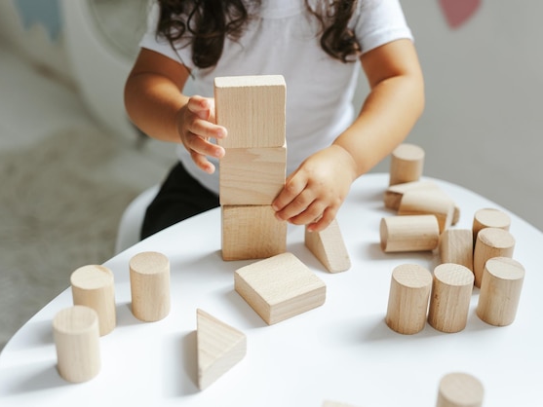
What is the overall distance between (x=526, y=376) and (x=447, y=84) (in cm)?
65

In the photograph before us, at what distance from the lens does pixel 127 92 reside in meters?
0.90

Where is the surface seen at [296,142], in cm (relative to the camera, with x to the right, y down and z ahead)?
(3, -8, 102)

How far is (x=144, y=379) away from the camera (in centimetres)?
59

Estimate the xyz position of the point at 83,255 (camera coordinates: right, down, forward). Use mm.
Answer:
(-343, 95, 1407)

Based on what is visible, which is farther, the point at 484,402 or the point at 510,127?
the point at 510,127

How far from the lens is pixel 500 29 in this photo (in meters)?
1.08

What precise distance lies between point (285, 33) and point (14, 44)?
1327mm

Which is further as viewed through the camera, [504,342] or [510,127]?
[510,127]

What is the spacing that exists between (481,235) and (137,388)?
0.34 metres

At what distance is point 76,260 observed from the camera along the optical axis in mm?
1395

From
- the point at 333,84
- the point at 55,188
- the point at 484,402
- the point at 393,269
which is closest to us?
the point at 484,402

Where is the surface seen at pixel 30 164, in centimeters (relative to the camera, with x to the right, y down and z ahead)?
(-51, -8, 163)

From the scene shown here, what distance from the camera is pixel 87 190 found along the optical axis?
1.58m

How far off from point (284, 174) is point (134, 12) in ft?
3.08

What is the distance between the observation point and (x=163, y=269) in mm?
643

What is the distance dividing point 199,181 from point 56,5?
3.21ft

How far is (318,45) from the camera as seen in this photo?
3.11 ft

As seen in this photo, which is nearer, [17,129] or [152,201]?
[152,201]

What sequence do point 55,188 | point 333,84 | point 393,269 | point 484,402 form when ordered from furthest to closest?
point 55,188
point 333,84
point 393,269
point 484,402

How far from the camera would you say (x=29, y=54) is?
6.62 ft

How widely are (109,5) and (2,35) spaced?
0.68 metres

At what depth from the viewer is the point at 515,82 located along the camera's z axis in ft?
3.59
